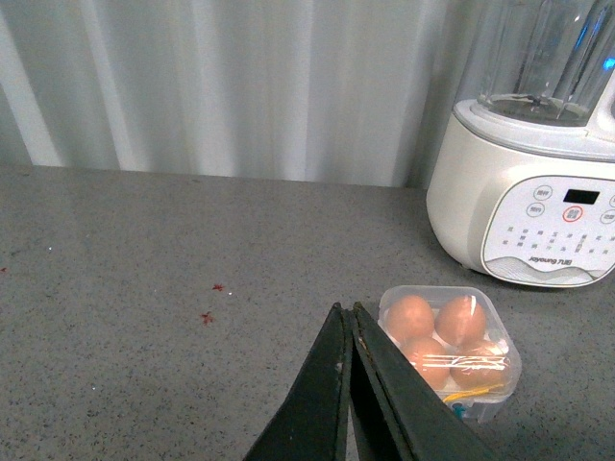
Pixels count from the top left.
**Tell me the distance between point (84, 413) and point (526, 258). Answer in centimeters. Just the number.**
44.0

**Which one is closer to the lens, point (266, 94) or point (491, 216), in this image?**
point (491, 216)

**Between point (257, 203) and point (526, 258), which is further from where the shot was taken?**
point (257, 203)

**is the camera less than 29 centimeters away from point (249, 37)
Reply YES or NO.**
NO.

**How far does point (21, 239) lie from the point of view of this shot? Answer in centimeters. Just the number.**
47.5

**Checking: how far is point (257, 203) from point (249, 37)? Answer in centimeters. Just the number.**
24.1

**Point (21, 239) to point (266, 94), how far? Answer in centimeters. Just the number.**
39.0

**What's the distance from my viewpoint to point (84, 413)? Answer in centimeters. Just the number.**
29.1

